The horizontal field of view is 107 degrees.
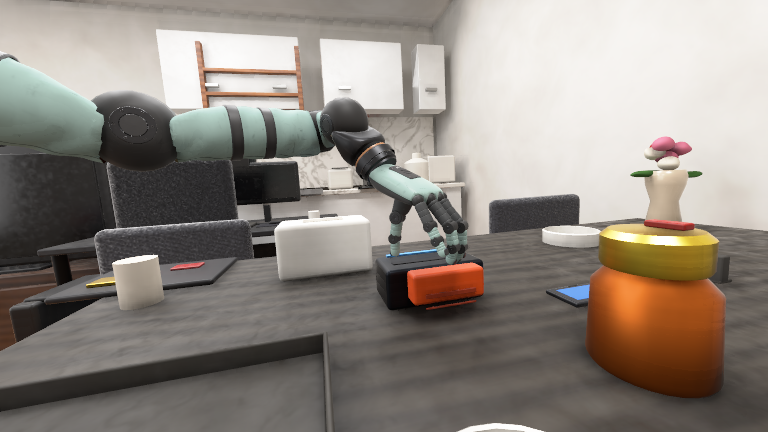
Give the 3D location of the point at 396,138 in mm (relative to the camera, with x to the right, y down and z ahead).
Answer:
(149, -923, 3380)

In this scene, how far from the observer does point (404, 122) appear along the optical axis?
338.2 centimetres

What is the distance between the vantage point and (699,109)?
44.60 inches

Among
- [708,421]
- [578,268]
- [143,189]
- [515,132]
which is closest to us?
[708,421]

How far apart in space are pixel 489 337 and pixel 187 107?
3.03 metres

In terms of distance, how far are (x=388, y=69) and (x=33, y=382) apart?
3.07 m

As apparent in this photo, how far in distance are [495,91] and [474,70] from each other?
425 mm

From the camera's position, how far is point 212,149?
0.39m

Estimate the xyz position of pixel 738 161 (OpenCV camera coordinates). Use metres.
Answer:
(1.299, -0.200, 1.040)

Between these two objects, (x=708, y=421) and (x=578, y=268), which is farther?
(x=578, y=268)

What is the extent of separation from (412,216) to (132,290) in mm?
2363

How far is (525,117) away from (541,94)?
0.620 feet

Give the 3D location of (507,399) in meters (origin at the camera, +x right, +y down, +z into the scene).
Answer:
(0.119, 0.177, 0.274)

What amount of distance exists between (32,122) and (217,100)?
2.69 m

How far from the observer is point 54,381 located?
29.4 centimetres

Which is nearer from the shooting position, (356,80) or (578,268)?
(578,268)

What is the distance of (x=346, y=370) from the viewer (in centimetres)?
33.0

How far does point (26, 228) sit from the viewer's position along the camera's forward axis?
1.64 metres

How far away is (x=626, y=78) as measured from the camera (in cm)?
138.3

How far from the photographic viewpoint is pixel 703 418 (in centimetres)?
24.2

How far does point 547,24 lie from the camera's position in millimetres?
1806

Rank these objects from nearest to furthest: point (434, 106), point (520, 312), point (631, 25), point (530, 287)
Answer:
point (520, 312), point (530, 287), point (631, 25), point (434, 106)

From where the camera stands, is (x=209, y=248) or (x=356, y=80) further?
(x=356, y=80)
